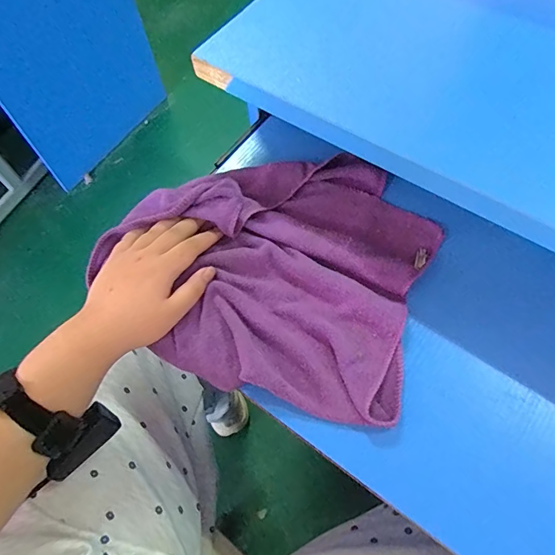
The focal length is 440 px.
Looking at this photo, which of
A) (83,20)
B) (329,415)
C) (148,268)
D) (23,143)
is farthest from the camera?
(23,143)

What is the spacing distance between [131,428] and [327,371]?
24.3 cm

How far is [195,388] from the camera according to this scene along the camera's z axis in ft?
1.962

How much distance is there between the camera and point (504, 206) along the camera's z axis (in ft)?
1.130

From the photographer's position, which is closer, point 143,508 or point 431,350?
point 431,350

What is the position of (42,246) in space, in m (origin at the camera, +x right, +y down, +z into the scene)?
(-0.713, -0.094, 1.334)

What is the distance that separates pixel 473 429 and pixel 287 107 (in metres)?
0.311

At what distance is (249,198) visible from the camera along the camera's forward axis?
447 mm

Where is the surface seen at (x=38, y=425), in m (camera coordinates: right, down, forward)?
(-0.194, 0.120, 0.356)

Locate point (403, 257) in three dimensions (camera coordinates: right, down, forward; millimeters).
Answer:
(119, -19, 413)

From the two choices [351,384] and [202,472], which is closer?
[351,384]

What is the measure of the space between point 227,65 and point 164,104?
117.2cm

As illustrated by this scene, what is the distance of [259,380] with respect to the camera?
0.363 m

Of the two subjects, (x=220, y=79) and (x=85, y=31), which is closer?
(x=220, y=79)

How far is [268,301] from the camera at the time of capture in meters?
0.407

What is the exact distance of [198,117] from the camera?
1.407 m

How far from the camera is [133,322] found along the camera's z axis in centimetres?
38.0

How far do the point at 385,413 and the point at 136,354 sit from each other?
31.9 centimetres

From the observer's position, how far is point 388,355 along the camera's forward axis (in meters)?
0.379

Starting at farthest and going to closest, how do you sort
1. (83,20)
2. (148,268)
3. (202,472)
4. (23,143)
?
(23,143) > (83,20) > (202,472) > (148,268)

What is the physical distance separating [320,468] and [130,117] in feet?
4.352

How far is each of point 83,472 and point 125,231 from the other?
243mm

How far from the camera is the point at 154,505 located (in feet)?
1.439
